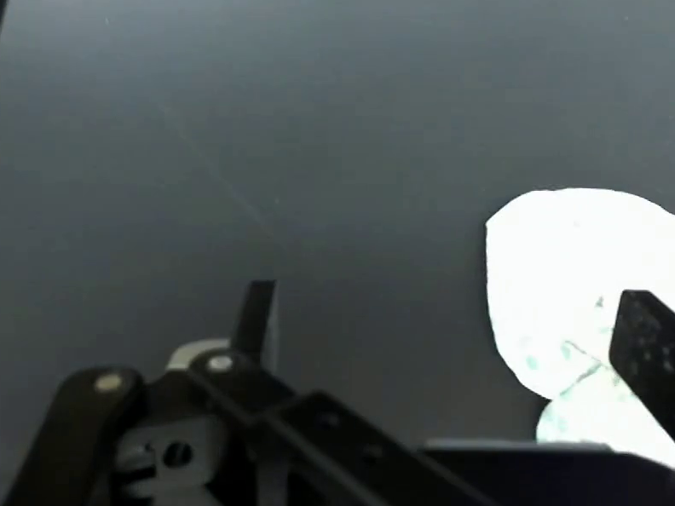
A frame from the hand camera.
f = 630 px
Taking depth into account, the spot at pixel (254, 183) and the spot at pixel (351, 20) are 5.1 in apart.
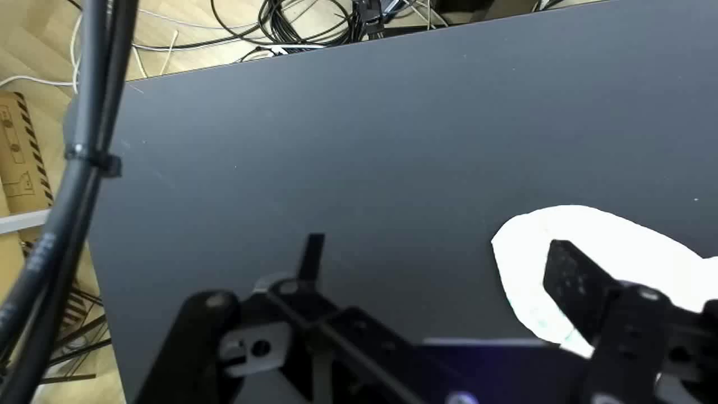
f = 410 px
Taking depth into account, the spot at pixel (156, 135) and the spot at pixel (31, 201) are 43.1 in apart.
